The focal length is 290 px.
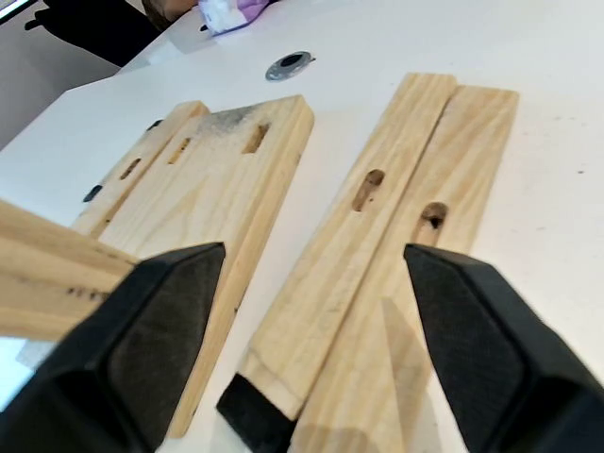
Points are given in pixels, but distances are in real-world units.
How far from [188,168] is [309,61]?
0.169m

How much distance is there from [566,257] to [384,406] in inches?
3.71

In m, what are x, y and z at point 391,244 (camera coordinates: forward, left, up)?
(0.134, -0.040, -0.002)

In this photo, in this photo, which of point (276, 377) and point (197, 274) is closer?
point (197, 274)

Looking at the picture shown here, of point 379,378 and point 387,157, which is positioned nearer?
point 379,378

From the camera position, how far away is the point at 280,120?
0.685 ft

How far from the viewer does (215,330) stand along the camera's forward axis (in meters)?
0.149

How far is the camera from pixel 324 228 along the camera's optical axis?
150 millimetres

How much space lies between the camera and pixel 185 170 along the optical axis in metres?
0.227

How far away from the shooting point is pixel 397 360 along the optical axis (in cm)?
10.9

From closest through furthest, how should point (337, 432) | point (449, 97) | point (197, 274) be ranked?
point (197, 274) → point (337, 432) → point (449, 97)

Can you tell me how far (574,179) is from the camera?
130 mm

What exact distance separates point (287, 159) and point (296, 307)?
0.362 ft

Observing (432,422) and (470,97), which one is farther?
(470,97)

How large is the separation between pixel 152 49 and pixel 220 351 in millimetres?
671

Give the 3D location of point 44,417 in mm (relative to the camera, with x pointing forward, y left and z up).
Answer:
(45, 42, -28)

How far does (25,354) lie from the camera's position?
213mm

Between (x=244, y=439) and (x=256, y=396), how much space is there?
0.016m

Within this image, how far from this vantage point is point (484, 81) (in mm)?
181

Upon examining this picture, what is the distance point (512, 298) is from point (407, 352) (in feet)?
0.187

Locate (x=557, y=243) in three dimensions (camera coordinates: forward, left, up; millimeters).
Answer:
(119, -105, -1)

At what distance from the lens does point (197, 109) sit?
288 millimetres

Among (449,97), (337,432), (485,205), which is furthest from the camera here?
(449,97)
